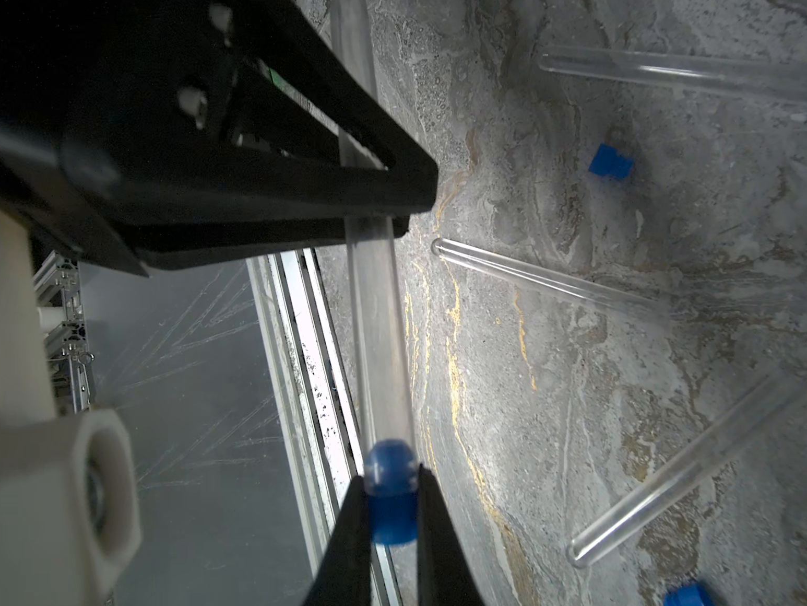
Query: What width must the gripper clear to close on the blue stopper?
Result: 12 mm
Query: Please tell me the depth of the blue stopper as seen from the camera.
Result: 85 mm
